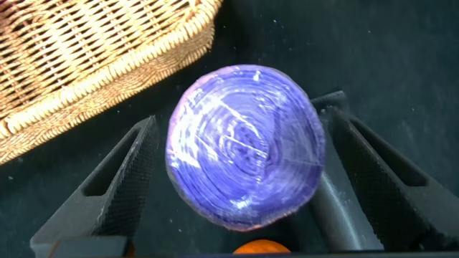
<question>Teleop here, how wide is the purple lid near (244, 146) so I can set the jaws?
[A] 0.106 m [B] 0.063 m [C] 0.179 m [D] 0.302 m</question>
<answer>[B] 0.063 m</answer>
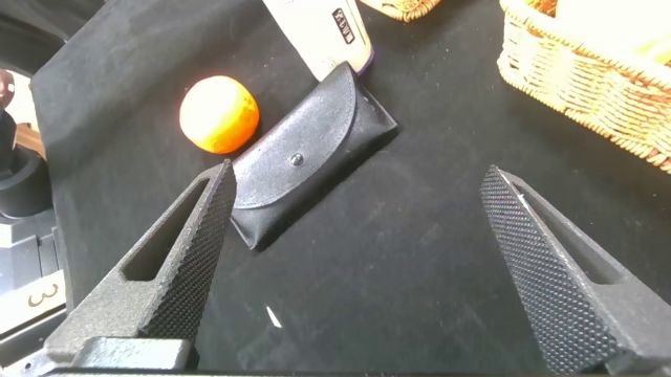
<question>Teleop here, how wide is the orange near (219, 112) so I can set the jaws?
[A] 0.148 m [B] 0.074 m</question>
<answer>[B] 0.074 m</answer>
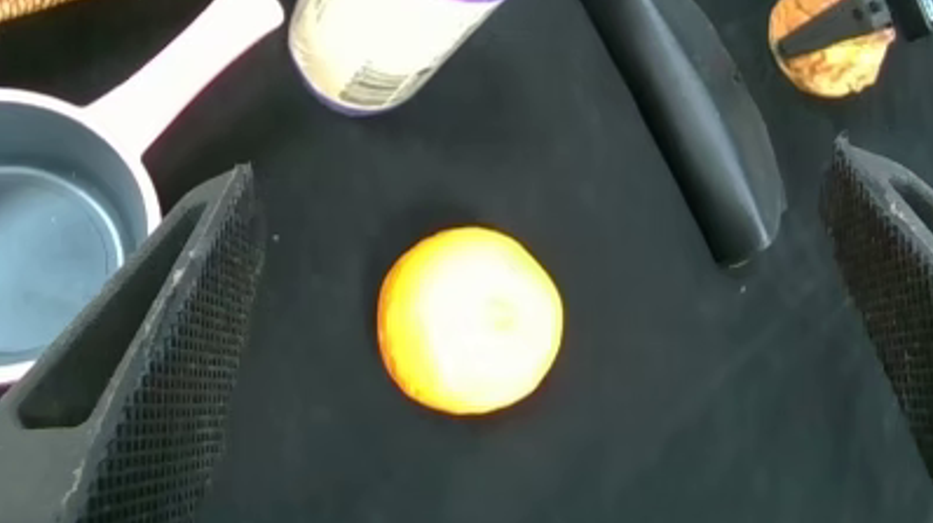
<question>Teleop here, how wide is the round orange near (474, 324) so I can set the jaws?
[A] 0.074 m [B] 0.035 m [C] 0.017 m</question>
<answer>[A] 0.074 m</answer>
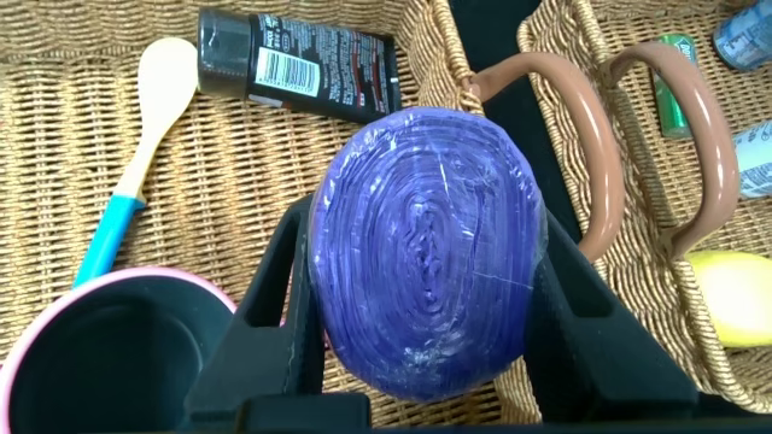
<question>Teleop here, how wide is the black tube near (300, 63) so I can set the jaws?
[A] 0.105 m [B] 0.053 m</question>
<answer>[B] 0.053 m</answer>
